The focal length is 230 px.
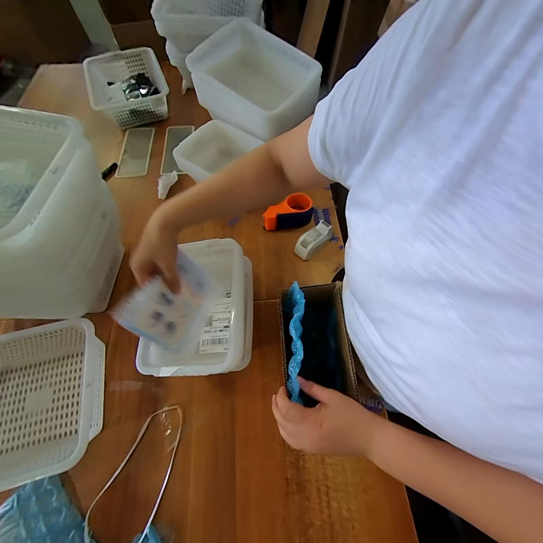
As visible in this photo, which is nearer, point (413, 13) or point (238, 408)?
point (413, 13)

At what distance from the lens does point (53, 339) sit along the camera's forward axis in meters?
0.552

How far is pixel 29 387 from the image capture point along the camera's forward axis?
1.711 ft

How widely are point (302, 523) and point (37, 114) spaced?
2.804ft

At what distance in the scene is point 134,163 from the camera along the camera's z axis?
2.667 ft

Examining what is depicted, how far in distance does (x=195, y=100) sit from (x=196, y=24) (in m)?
0.251

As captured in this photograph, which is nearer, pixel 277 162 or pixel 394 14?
pixel 277 162

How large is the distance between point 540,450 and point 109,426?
65.8 centimetres

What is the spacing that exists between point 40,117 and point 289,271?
1.866 ft

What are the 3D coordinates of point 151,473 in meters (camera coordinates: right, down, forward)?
(-0.240, 0.404, 0.457)

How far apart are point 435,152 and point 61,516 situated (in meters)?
0.797

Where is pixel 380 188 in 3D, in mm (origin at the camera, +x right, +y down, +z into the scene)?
(107, -82, 225)

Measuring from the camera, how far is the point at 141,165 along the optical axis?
32.53 inches

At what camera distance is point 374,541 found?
41.0cm

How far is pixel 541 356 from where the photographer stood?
0.433 ft

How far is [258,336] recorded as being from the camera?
1.843 feet

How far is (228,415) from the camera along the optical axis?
1.616 ft

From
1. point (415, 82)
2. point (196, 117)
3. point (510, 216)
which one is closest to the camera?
point (510, 216)

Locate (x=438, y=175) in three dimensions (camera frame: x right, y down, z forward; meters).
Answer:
(0.126, -0.072, 0.172)

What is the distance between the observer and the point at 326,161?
0.279 meters

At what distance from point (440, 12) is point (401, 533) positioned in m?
0.708

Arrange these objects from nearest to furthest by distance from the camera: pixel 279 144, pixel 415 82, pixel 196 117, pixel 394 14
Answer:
pixel 415 82 < pixel 279 144 < pixel 196 117 < pixel 394 14
